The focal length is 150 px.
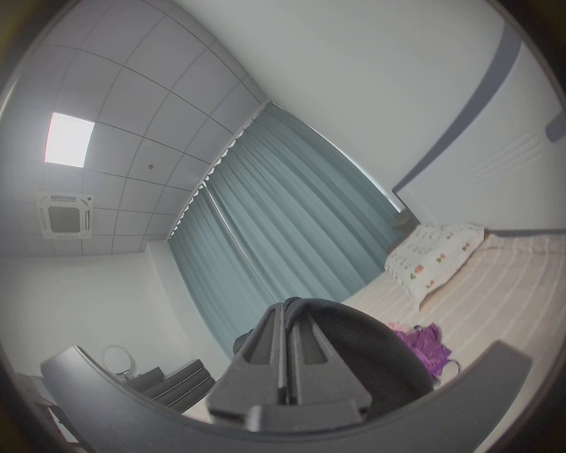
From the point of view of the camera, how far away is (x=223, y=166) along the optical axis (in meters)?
2.206

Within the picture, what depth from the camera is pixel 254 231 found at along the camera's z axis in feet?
6.347

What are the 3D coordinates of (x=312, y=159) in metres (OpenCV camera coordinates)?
(0.344, -0.766, 1.653)

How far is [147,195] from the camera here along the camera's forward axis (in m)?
1.813

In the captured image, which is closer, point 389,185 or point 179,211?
point 389,185

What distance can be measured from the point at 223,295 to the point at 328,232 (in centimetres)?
182.4

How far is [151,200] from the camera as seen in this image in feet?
6.332

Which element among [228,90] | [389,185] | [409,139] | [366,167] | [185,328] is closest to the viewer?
[409,139]

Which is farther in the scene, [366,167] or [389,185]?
[366,167]

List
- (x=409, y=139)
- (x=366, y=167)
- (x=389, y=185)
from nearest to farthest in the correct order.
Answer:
(x=409, y=139), (x=389, y=185), (x=366, y=167)

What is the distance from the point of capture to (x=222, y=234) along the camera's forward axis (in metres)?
2.157

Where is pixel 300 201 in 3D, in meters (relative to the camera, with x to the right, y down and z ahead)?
(0.201, -0.284, 1.702)

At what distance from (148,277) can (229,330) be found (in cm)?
190.5

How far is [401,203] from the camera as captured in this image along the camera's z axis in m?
1.098

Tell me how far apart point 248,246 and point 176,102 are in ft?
6.430

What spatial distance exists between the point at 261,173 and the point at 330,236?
1.162 meters

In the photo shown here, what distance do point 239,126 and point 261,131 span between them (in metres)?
0.390

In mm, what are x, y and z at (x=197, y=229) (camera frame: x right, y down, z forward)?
(-1449, 51, 2411)

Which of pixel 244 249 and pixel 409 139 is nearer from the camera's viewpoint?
pixel 409 139

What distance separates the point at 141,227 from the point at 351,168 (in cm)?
339.3

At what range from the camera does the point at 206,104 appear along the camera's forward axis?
143.8cm

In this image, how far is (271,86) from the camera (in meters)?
1.346

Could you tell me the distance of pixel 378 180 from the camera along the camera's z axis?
1.234 meters
